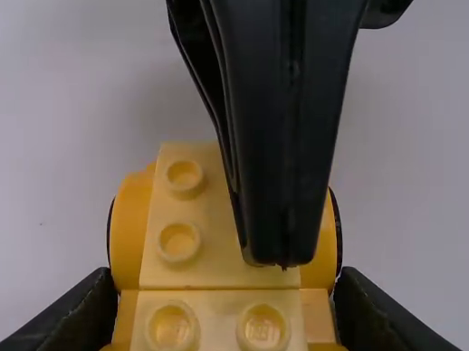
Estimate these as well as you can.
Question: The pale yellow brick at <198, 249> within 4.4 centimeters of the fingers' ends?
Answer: Yes

